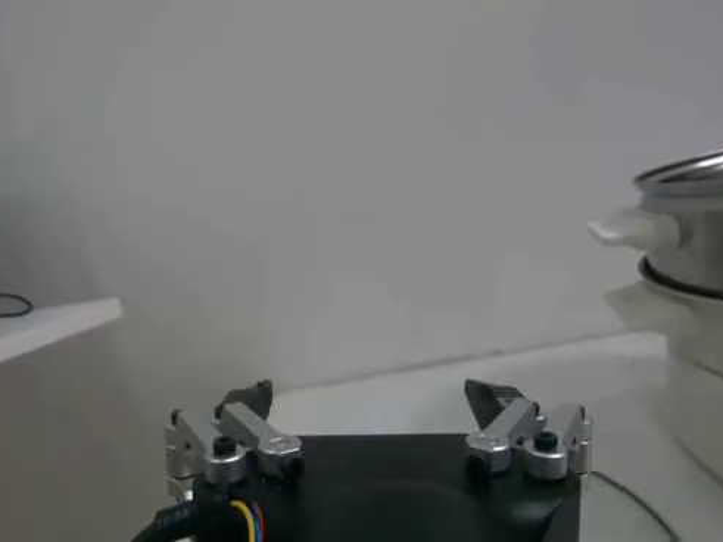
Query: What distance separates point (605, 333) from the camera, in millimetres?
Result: Roughly 660mm
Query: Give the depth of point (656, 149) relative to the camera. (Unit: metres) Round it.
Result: Roughly 0.61m
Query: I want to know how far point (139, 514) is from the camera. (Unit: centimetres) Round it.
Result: Roughly 81cm
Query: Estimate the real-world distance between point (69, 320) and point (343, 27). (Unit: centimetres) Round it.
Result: Roughly 48cm
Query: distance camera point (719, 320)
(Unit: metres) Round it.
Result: Roughly 0.31m
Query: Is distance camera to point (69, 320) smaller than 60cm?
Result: Yes
